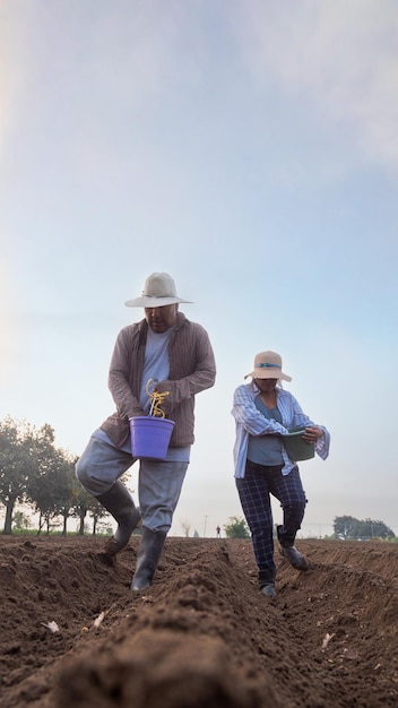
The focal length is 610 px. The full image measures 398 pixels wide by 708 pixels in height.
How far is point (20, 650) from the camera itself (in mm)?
2797

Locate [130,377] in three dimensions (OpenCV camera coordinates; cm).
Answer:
(-57, 19, 509)

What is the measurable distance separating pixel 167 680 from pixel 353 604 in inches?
165

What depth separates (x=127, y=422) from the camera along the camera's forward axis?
483 centimetres

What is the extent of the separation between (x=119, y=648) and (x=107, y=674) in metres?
0.12

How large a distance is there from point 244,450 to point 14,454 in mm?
36434

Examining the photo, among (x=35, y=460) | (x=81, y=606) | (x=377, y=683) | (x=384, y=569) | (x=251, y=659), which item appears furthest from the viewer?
(x=35, y=460)

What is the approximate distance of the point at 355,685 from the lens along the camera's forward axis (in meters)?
2.70

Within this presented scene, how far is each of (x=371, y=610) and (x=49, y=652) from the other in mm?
2590

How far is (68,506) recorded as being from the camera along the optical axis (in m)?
42.0

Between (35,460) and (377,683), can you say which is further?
(35,460)

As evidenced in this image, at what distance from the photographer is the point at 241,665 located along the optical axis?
1.39 metres

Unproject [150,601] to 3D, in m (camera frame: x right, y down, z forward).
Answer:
(-0.24, 1.23, 3.06)

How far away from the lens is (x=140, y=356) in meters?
5.05

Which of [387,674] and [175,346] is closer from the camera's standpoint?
[387,674]

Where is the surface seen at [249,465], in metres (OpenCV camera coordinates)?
(0.46, 1.02, 5.62)

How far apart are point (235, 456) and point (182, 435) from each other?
1.00 metres

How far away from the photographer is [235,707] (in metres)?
1.19

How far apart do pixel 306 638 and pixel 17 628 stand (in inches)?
72.4

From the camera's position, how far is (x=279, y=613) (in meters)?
4.91

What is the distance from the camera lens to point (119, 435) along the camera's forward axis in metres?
4.82

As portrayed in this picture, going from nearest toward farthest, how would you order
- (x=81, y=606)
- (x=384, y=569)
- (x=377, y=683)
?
1. (x=377, y=683)
2. (x=81, y=606)
3. (x=384, y=569)

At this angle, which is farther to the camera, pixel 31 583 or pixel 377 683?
pixel 31 583
